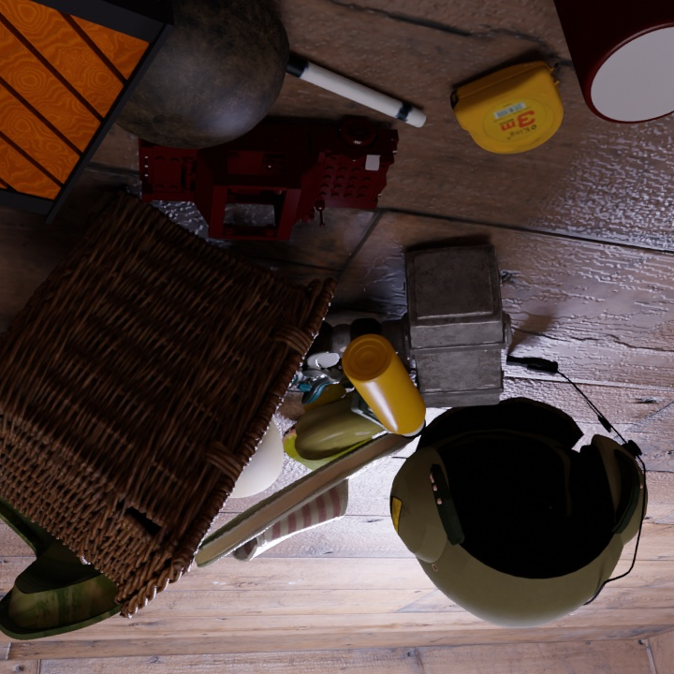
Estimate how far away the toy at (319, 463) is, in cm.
102.4
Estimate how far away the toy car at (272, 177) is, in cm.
57.1
